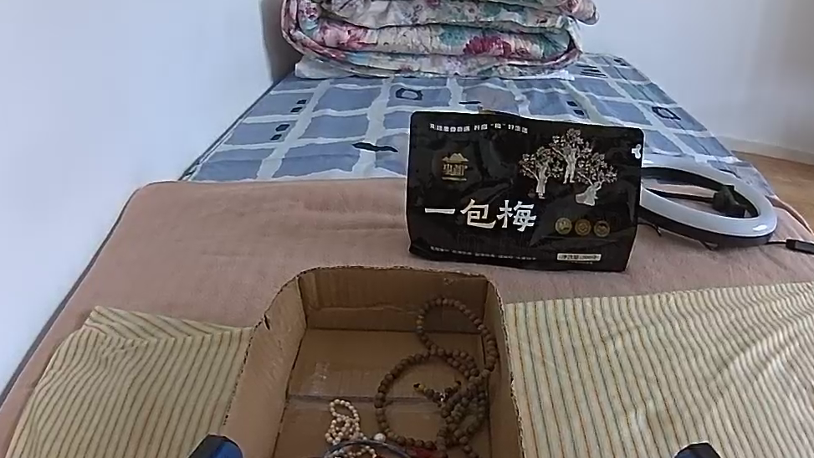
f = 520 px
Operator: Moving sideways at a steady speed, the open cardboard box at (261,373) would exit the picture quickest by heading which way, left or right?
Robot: left
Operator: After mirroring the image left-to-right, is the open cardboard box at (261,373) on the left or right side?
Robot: right
